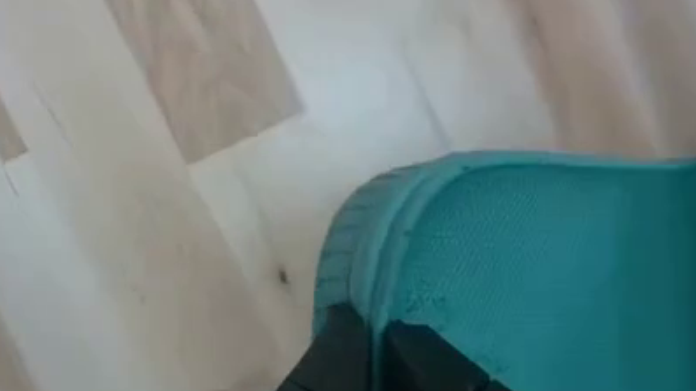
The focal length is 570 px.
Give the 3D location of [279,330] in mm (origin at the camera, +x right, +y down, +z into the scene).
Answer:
(-24, 47, 196)

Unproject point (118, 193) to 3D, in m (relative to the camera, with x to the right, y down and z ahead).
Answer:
(-0.076, -0.001, 0.185)

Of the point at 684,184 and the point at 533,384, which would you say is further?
the point at 684,184

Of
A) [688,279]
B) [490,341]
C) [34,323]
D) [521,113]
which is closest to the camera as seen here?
[490,341]

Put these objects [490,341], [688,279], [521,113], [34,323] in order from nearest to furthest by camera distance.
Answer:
[490,341] < [34,323] < [688,279] < [521,113]

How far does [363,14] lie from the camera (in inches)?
8.26

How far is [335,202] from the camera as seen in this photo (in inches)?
8.02

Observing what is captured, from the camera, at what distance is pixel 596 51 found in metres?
0.234

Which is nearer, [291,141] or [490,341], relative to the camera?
[490,341]

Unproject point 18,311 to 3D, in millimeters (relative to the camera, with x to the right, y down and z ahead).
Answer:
(-106, 37, 175)

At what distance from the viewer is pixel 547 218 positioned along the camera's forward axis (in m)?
0.163

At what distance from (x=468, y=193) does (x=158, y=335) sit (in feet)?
0.370

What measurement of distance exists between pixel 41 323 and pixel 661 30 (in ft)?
0.853

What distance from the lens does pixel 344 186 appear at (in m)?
0.205

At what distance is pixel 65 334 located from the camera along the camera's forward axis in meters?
0.178

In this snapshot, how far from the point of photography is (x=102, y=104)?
18.5cm

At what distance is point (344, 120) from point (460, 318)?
91mm

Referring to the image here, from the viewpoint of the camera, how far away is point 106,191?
18.4cm

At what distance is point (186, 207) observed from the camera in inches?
7.48

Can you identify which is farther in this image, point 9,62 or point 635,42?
point 635,42

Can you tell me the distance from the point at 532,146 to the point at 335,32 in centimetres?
8.7

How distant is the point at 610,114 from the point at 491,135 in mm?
53
